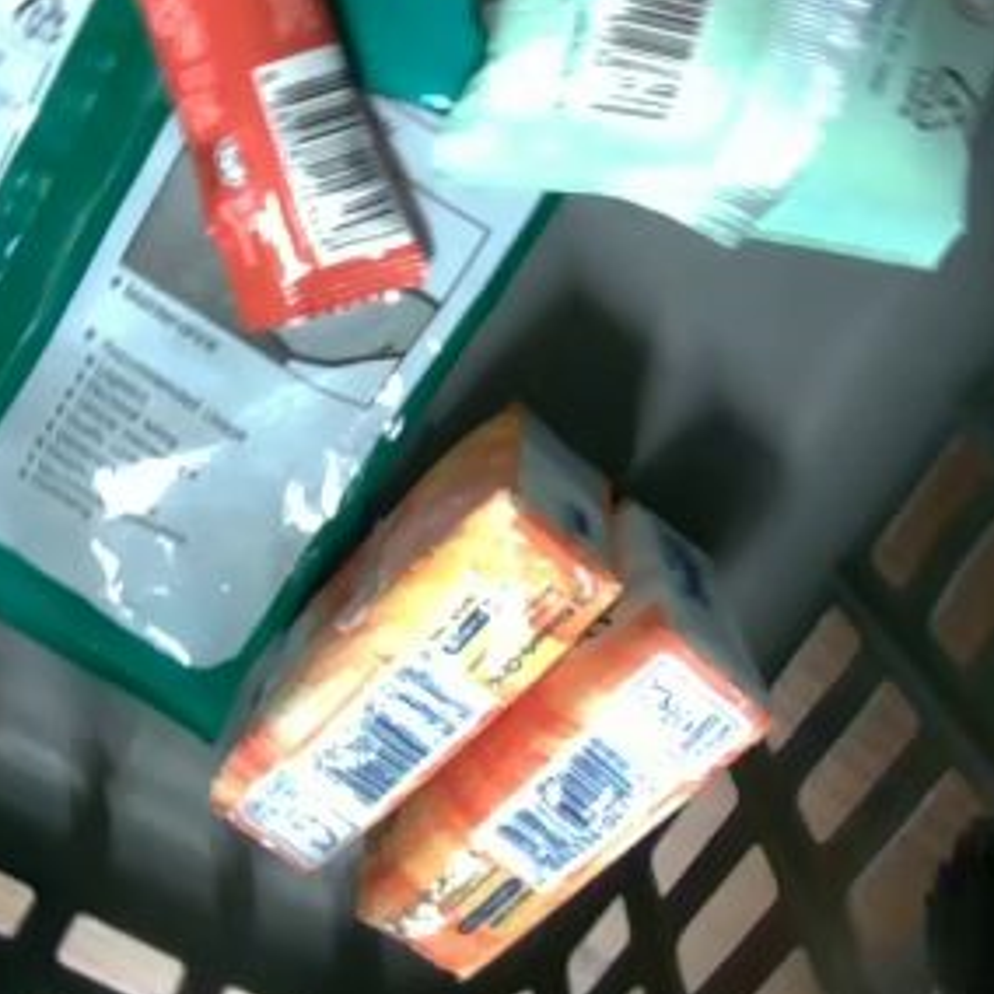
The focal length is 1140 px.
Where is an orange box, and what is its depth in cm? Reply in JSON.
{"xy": [607, 747], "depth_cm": 17.9}
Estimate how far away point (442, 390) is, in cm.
21.1
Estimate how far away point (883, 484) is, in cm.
20.3
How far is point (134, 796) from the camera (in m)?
0.259
